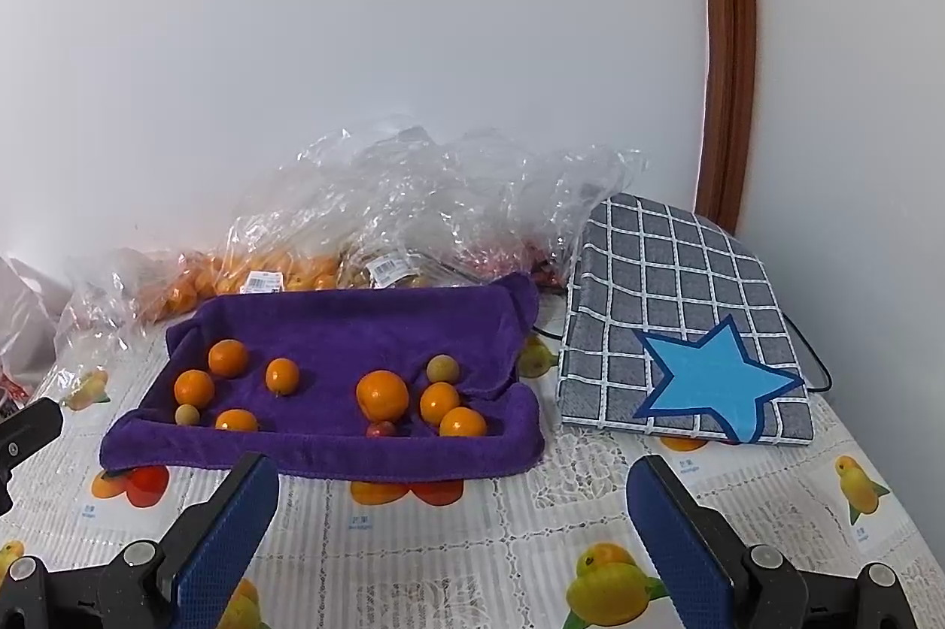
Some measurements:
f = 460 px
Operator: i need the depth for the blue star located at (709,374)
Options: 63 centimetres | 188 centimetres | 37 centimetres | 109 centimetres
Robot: 37 centimetres
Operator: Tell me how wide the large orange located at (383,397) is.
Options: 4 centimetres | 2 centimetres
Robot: 4 centimetres
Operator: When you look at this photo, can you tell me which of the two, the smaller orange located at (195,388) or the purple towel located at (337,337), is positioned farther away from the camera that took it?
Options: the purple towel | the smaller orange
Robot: the purple towel
